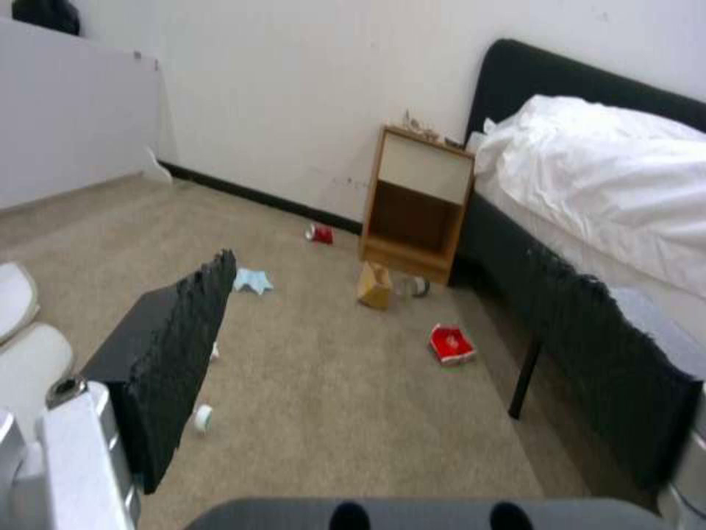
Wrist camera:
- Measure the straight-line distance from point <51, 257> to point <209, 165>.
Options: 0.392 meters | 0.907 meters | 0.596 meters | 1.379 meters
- 0.907 meters
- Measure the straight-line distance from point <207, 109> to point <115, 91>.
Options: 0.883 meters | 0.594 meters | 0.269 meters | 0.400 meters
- 0.400 meters
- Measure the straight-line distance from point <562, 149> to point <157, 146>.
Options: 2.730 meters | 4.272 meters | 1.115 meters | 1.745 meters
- 1.745 meters
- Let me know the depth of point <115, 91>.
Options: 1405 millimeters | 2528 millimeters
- 1405 millimeters
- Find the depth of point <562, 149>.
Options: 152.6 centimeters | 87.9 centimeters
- 87.9 centimeters
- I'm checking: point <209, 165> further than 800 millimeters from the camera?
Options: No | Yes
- Yes
